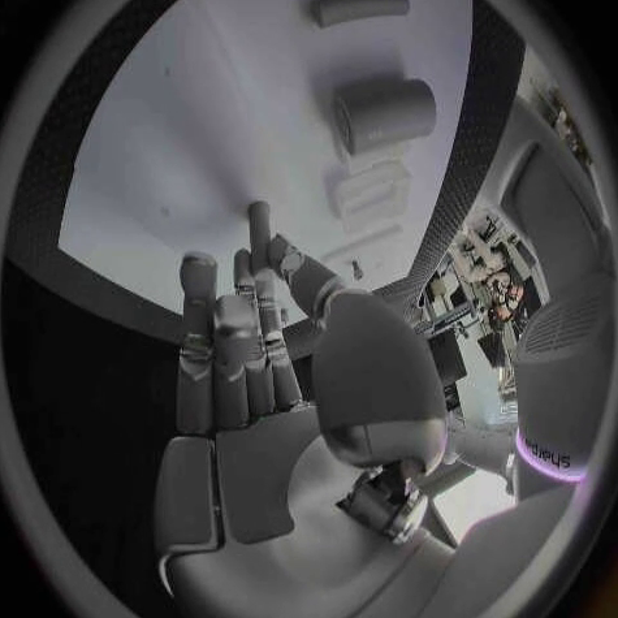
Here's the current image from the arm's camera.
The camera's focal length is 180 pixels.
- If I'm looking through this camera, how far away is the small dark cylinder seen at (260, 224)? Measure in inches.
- 4.4 inches
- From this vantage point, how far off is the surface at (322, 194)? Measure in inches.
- 5.5 inches
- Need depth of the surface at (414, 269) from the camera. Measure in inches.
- 12.9 inches
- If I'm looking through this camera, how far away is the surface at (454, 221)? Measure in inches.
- 8.6 inches
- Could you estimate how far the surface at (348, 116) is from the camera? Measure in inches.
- 2.7 inches
